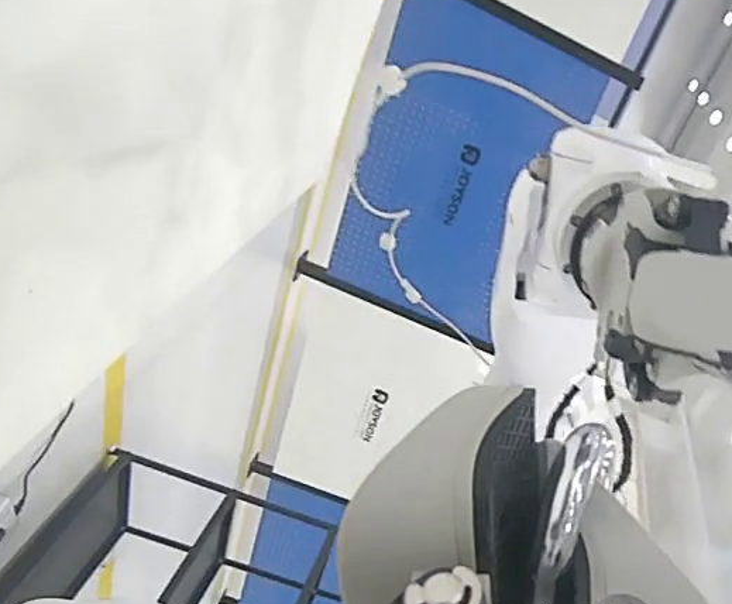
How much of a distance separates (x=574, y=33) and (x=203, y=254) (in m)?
2.920

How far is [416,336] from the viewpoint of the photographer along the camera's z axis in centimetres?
409.7

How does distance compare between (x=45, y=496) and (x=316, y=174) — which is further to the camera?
(x=45, y=496)

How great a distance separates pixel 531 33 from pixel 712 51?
950.6cm

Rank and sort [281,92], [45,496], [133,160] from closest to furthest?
[133,160], [281,92], [45,496]

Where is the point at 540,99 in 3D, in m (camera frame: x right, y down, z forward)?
(0.740, -0.863, 3.003)

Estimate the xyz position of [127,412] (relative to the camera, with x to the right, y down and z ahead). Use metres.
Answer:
(-0.808, 0.389, 2.545)

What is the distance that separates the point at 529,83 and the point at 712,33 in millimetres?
9422

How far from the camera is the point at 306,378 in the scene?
4.490 meters

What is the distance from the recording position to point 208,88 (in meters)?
0.394

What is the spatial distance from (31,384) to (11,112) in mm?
141

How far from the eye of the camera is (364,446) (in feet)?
15.087

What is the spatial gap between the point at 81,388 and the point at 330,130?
0.369 meters

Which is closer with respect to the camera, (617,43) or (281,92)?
(281,92)

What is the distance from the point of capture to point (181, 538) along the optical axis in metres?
3.694

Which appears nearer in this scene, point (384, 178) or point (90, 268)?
point (90, 268)

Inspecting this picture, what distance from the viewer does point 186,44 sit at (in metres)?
0.353

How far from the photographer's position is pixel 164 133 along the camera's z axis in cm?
37.2

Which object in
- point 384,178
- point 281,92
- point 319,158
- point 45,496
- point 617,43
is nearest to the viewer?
point 281,92

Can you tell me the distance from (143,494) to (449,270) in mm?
1795

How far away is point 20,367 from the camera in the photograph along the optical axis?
1.096 ft

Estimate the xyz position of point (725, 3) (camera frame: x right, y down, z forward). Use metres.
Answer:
(5.480, -4.717, 10.425)

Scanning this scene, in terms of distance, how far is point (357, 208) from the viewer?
3700 mm
